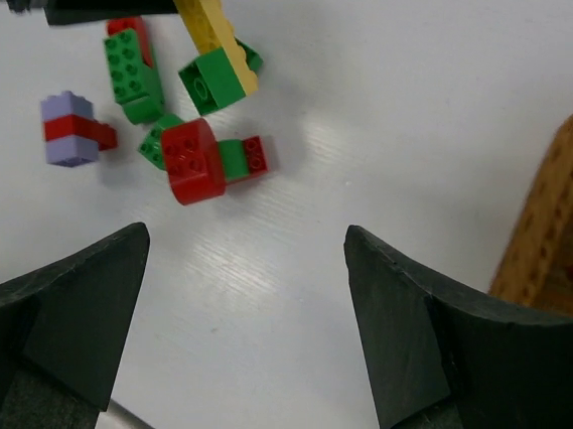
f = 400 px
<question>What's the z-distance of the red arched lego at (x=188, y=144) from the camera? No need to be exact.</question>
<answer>Roughly 12 inches.</answer>
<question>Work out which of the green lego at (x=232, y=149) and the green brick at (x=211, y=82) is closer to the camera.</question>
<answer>Going with the green brick.</answer>
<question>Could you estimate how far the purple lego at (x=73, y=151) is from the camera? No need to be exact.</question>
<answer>Maybe 13 inches.</answer>
